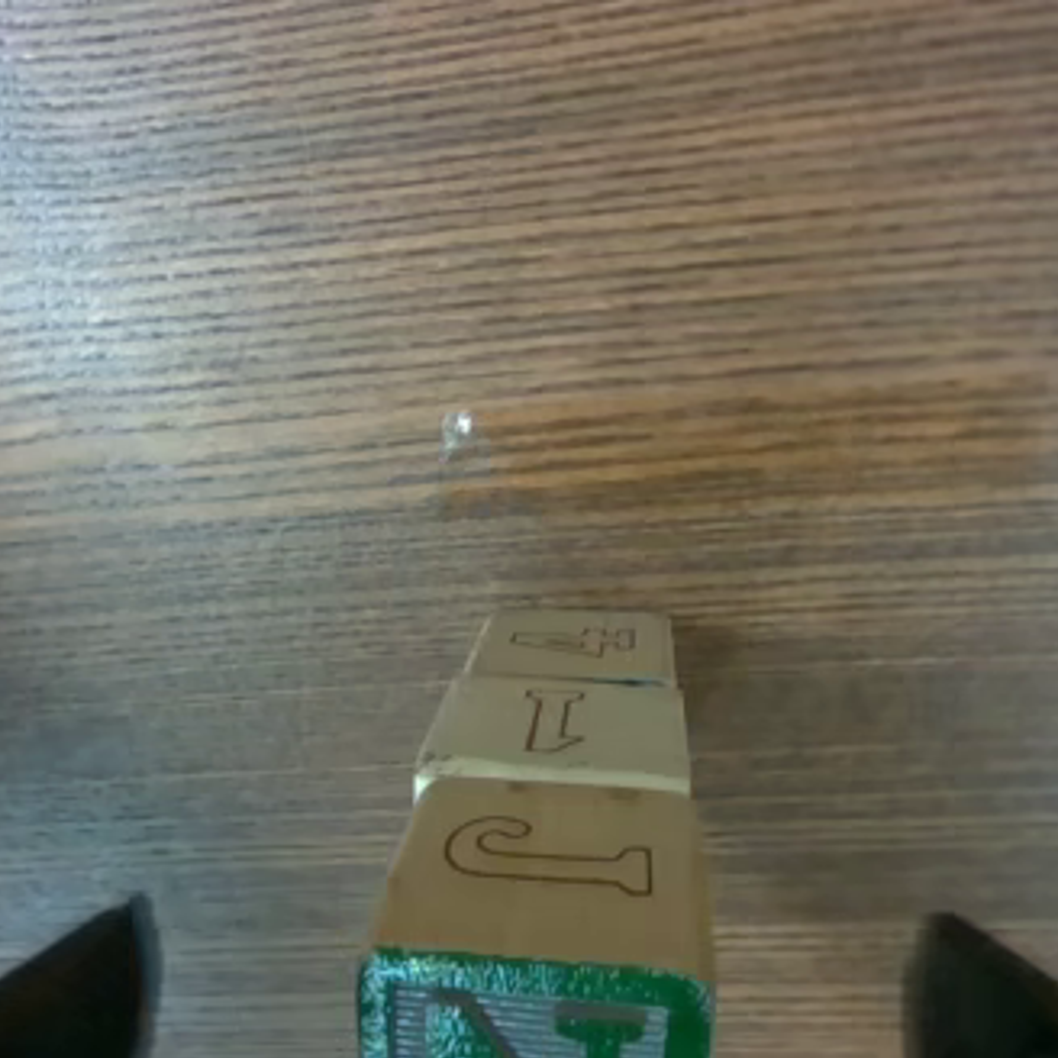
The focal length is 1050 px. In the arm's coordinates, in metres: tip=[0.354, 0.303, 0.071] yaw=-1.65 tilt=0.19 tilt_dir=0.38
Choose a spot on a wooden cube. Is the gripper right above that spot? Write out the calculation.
Wooden cube: pixel (537, 969)
Going straight down, the gripper lands at: (529, 961)
Offset right in the picture ≈ 0.002 m
Offset up in the picture ≈ 0.006 m
Picture right, in the arm's axes = (cos(yaw), sin(yaw)) = (cos(-1.65), sin(-1.65)) = (-0.079, -0.997)
Picture up, in the arm's axes = (-sin(yaw), cos(yaw)) = (0.997, -0.079)
Move = offset right * picture right + offset up * picture up = 0.002 * (-0.079, -0.997) + 0.006 * (0.997, -0.079) = (0.006, -0.002) m
New position = tip + move = (0.354, 0.303) + (0.006, -0.002) = (0.360, 0.301) m
Length of the move = sqrt(0.006^2 + (-0.002)^2) = 0.006 m
Lined up (within 0.02 m)? 0.006 < 0.02, so yes
